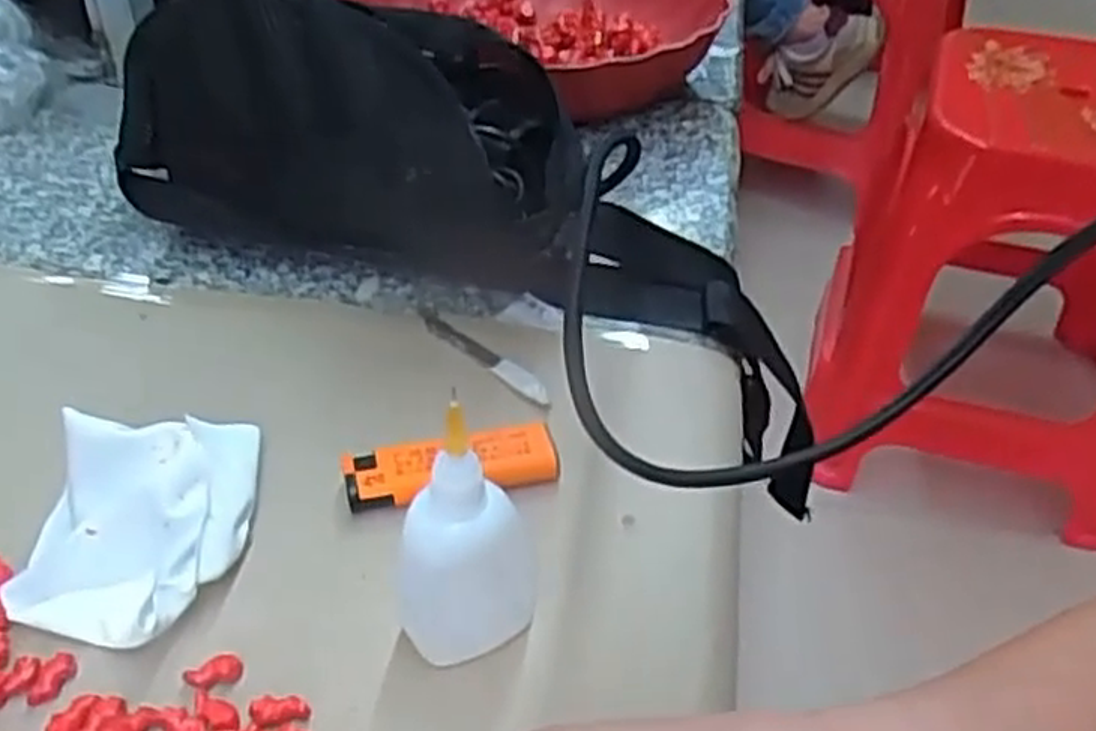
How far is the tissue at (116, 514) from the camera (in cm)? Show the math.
Edges: (8, 618), (257, 427)
True size: about 11.2 cm
Apparent size = sqrt((257 - 8)^2 + (618 - 427)^2) = 314 px
Focal length: about 1060 px
Depth = focal length * true size / apparent size = 1060 * 11.2 / 314 = 37.8 cm
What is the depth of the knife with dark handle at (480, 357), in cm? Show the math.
Edges: (417, 310), (550, 402)
True size: about 7.0 cm
Apparent size = sqrt((550 - 417)^2 + (402 - 310)^2) = 162 px
Depth = focal length * true size / apparent size = 1060 * 7.0 / 162 = 45.8 cm
